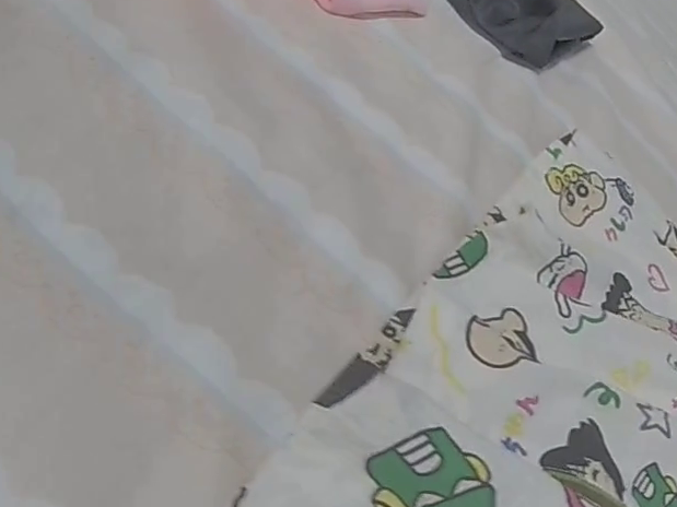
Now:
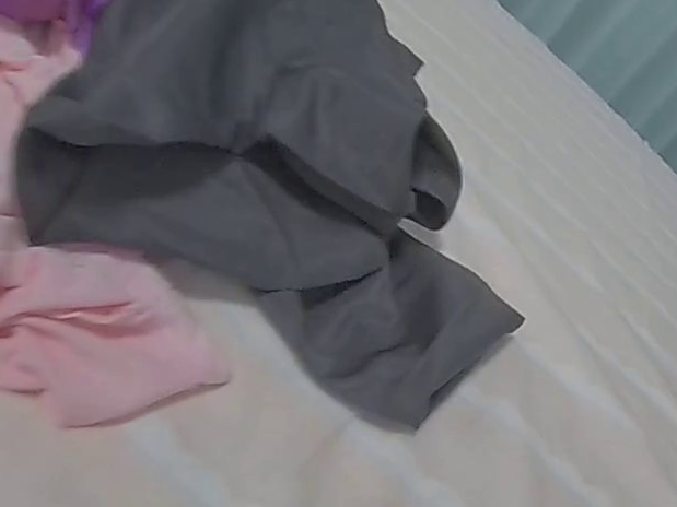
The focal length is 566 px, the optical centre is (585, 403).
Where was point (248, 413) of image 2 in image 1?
[439, 34]
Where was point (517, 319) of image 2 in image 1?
[598, 26]
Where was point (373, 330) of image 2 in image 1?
[506, 10]
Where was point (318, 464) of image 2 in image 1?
[484, 69]
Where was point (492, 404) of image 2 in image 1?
[582, 76]
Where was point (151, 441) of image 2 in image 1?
[385, 31]
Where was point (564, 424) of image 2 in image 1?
[629, 103]
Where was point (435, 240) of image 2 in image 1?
out of view
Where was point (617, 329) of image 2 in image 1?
[661, 66]
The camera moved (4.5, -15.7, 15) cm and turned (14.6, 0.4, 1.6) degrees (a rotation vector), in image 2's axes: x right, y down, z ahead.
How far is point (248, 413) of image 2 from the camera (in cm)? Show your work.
Match in image 1: (439, 34)
Lens distortion: too large to triangulate
Depth by eye: about 22.9 cm
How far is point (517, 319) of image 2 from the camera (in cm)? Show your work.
Match in image 1: (598, 26)
Lens distortion: too large to triangulate
Depth by eye: about 36.3 cm
